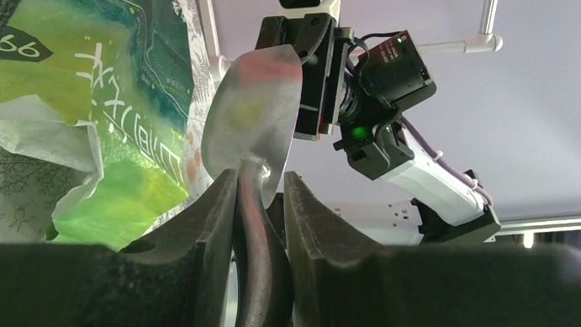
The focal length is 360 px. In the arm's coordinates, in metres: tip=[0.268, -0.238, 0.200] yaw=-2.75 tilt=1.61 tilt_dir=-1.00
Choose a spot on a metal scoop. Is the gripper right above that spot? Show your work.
Metal scoop: at (248, 131)
Spot straight below the gripper: left of the picture
Gap right in the picture ≈ 0.002 m
Gap up in the picture ≈ 0.032 m
Picture right, in the arm's axes = (cos(yaw), sin(yaw)) = (cos(-2.75), sin(-2.75)) = (-0.924, -0.382)
Picture up, in the arm's axes = (-sin(yaw), cos(yaw)) = (0.382, -0.924)
Move = gap right × picture right + gap up × picture up = 0.002 × (-0.924, -0.382) + 0.032 × (0.382, -0.924) = (0.010, -0.030) m
New position = tip + move = (0.268, -0.238) + (0.010, -0.030) = (0.278, -0.268) m
Length of the move = √(0.010² + (-0.030)²) = 0.032 m
Lined up (within 0.02 m)? 0.032 ≥ 0.02, so no
